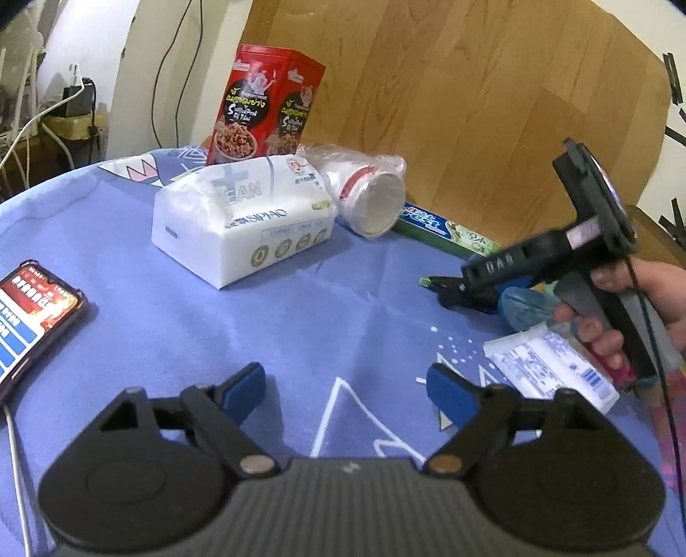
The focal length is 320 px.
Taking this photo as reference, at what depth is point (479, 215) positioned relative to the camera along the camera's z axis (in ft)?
1.51

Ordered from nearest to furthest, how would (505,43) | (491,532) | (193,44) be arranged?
(491,532)
(505,43)
(193,44)

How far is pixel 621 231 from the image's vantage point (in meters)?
0.15

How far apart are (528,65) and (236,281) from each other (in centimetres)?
49.4

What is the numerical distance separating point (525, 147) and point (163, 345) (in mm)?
504

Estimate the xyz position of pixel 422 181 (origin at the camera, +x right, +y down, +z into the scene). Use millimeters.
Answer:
(108, -173, 459)

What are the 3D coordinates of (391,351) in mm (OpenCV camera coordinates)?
(25, 36, 199)

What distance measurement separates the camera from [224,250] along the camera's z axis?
0.18 meters

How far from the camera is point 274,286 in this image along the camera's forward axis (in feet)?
0.70

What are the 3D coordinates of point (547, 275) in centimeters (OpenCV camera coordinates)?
(15.4, -1.5, 21.8)

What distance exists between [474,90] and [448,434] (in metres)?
0.45

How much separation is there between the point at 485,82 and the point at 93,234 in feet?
1.67

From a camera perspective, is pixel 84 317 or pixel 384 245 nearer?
pixel 84 317

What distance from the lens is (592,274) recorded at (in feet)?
0.61

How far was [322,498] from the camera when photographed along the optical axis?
0.05m

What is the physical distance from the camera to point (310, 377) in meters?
0.16

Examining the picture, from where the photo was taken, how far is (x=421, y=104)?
1.319ft

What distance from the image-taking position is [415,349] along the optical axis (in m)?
0.21

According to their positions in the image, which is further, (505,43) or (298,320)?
(505,43)

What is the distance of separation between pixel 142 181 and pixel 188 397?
1.064 feet

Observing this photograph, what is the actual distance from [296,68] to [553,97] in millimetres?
376

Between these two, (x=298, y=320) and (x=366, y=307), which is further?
(x=366, y=307)

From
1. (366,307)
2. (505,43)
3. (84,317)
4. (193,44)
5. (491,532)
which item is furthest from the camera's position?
(193,44)
